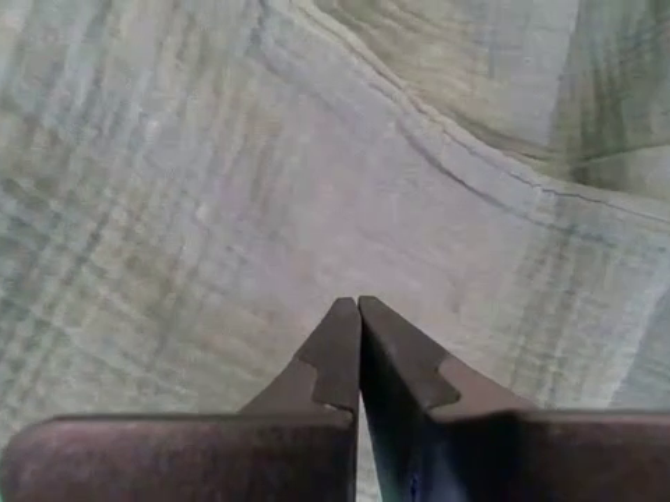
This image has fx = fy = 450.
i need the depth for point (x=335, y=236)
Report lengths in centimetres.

15.6

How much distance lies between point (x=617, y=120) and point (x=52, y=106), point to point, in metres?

0.201

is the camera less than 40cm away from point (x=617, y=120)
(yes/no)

yes

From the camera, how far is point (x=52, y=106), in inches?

4.6

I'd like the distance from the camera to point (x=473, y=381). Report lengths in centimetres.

6.7

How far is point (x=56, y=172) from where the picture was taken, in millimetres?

121

